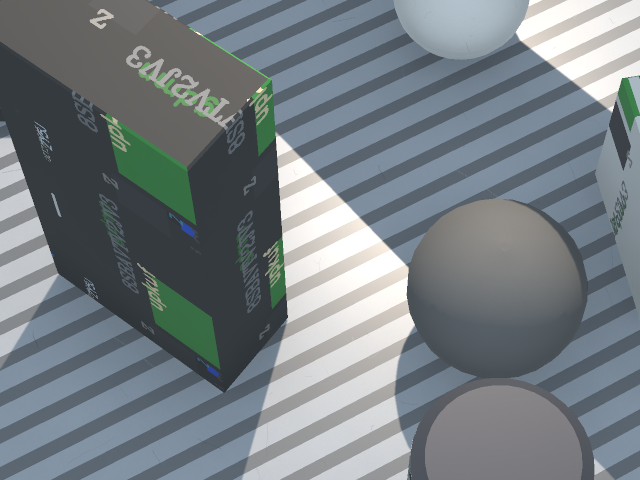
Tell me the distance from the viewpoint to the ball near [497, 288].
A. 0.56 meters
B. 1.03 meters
A
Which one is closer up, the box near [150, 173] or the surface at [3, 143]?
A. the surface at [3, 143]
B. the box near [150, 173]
B
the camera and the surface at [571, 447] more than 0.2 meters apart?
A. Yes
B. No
A
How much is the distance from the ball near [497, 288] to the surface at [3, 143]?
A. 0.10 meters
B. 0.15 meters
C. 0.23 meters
C
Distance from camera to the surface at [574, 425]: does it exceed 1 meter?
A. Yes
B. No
B
